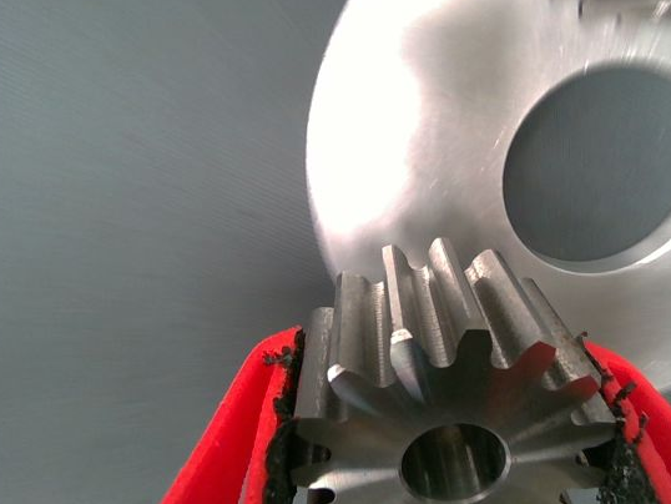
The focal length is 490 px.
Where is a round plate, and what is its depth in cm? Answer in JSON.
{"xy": [483, 119], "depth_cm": 10.4}
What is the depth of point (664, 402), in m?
0.07
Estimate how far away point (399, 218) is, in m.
0.11
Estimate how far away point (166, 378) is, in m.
0.13
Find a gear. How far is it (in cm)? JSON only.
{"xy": [452, 408], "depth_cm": 6.9}
